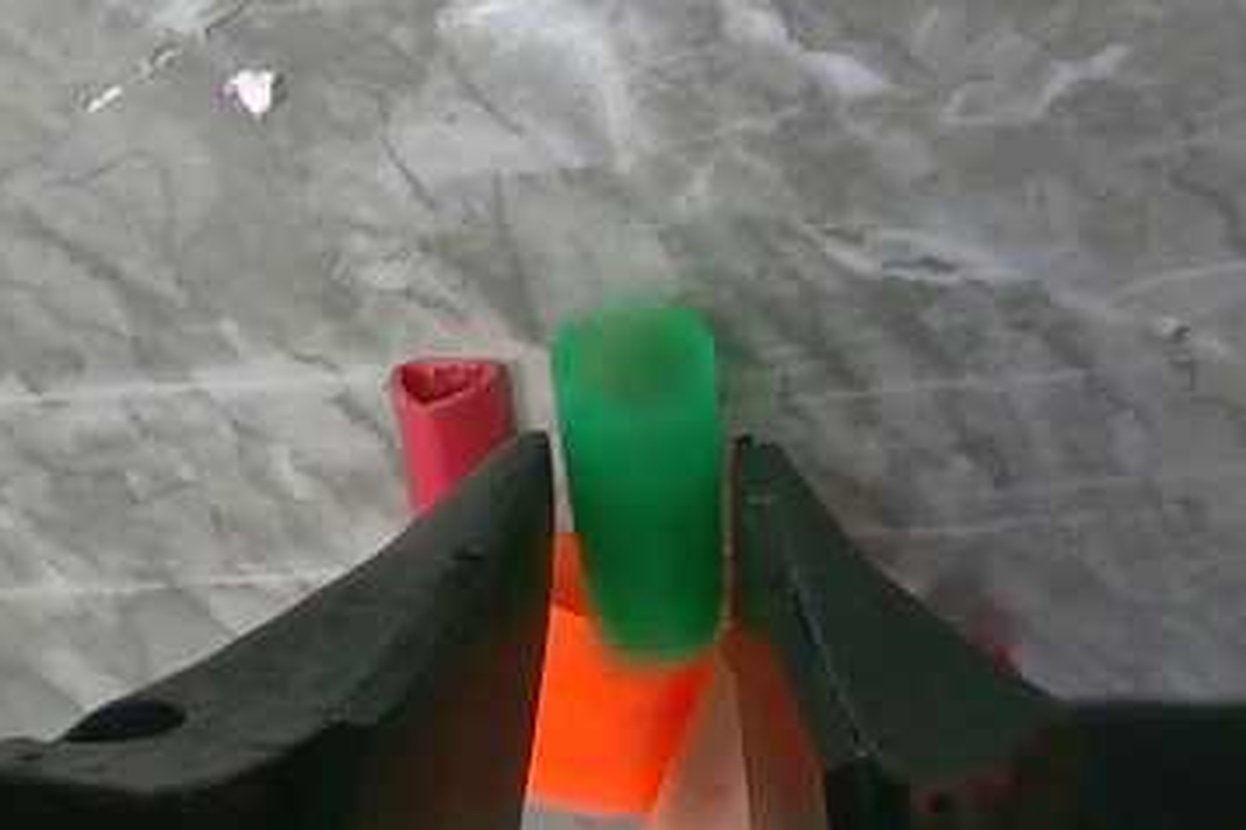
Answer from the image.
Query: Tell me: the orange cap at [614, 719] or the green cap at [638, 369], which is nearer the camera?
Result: green cap
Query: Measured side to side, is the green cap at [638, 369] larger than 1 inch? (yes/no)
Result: No
